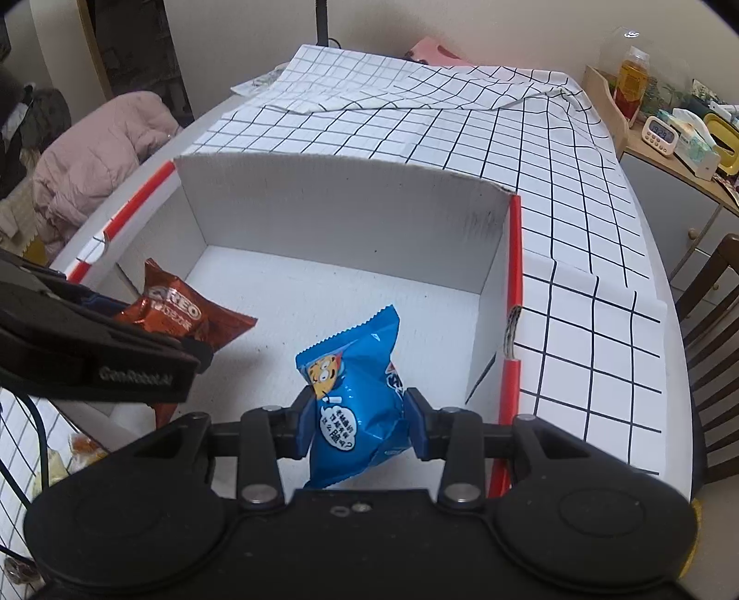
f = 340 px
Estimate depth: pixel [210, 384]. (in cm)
~24.6 centimetres

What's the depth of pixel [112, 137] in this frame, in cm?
~70.2 centimetres

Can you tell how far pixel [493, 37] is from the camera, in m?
~0.596 metres

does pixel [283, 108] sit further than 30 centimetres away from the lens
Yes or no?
Yes

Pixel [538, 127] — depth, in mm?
~480 millimetres

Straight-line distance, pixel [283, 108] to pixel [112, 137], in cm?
~64.8 centimetres

